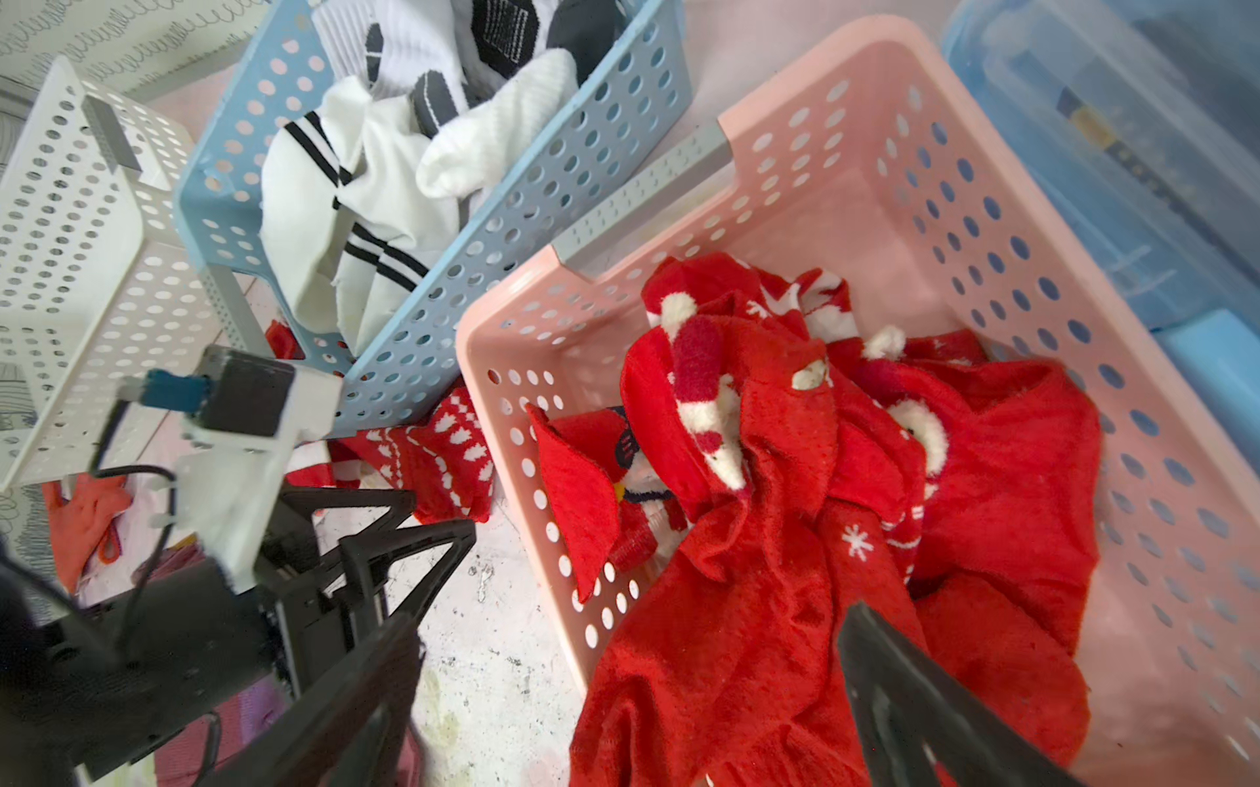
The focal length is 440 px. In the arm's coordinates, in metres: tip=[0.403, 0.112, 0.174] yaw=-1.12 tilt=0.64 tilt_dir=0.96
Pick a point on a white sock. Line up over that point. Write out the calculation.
White sock: at (483, 140)
Spot straight below the gripper: (701, 539)
Error right in the image ≈ -0.090 m
Error up in the image ≈ 0.158 m
Image right, in the arm's axes = (cos(yaw), sin(yaw)) = (cos(-1.12), sin(-1.12)) = (0.436, -0.900)
Image up, in the arm's axes = (-sin(yaw), cos(yaw)) = (0.900, 0.436)
Move = error right · image right + error up · image up = -0.090 · (0.436, -0.900) + 0.158 · (0.900, 0.436) = (0.103, 0.150) m
New position = tip + move = (0.403, 0.112) + (0.103, 0.150) = (0.506, 0.262) m
Length of the move = √(0.103² + 0.150²) = 0.182 m
Lined up before moving (within 0.02 m)? 0.182 ≥ 0.02, so no
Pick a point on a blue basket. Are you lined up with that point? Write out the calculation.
Blue basket: at (601, 135)
Spot straight below the gripper: (701, 539)
Error right in the image ≈ -0.048 m
Error up in the image ≈ 0.172 m
Image right, in the arm's axes = (cos(yaw), sin(yaw)) = (cos(-1.12), sin(-1.12)) = (0.436, -0.900)
Image up, in the arm's axes = (-sin(yaw), cos(yaw)) = (0.900, 0.436)
Move = error right · image right + error up · image up = -0.048 · (0.436, -0.900) + 0.172 · (0.900, 0.436) = (0.134, 0.118) m
New position = tip + move = (0.403, 0.112) + (0.134, 0.118) = (0.537, 0.230) m
Length of the move = √(0.134² + 0.118²) = 0.179 m
Lined up (within 0.02 m)? 0.179 ≥ 0.02, so no
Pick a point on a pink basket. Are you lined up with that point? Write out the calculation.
Pink basket: at (881, 187)
Spot straight below the gripper: (701, 539)
Error right in the image ≈ 0.077 m
Error up in the image ≈ 0.147 m
Image right, in the arm's axes = (cos(yaw), sin(yaw)) = (cos(-1.12), sin(-1.12)) = (0.436, -0.900)
Image up, in the arm's axes = (-sin(yaw), cos(yaw)) = (0.900, 0.436)
Move = error right · image right + error up · image up = 0.077 · (0.436, -0.900) + 0.147 · (0.900, 0.436) = (0.166, -0.005) m
New position = tip + move = (0.403, 0.112) + (0.166, -0.005) = (0.569, 0.107) m
Length of the move = √(0.166² + (-0.005)²) = 0.166 m
Lined up (within 0.02 m)? 0.166 ≥ 0.02, so no
